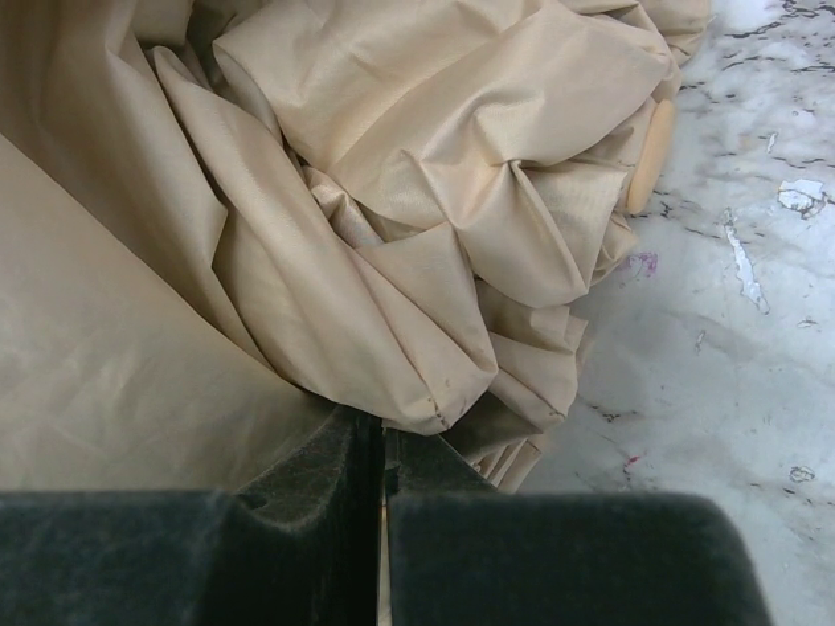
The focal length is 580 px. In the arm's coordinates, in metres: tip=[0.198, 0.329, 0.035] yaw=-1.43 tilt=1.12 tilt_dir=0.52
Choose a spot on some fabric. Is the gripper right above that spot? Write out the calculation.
Fabric: pixel (224, 215)
Spot straight below the gripper: (388, 394)
Offset right in the picture ≈ 0.006 m, after correcting for the viewing angle (in raw pixels, the point is left of the landing spot)
Offset up in the picture ≈ 0.034 m
Picture right, in the arm's axes = (cos(yaw), sin(yaw)) = (cos(-1.43), sin(-1.43)) = (0.140, -0.990)
Picture up, in the arm's axes = (-sin(yaw), cos(yaw)) = (0.990, 0.140)
Move = offset right * picture right + offset up * picture up = 0.006 * (0.140, -0.990) + 0.034 * (0.990, 0.140) = (0.035, -0.001) m
Target = tip + move = (0.198, 0.329) + (0.035, -0.001) = (0.233, 0.328) m
Length of the move = sqrt(0.035^2 + (-0.001)^2) = 0.035 m
Lined up (within 0.02 m)? 0.035 >= 0.02, so no
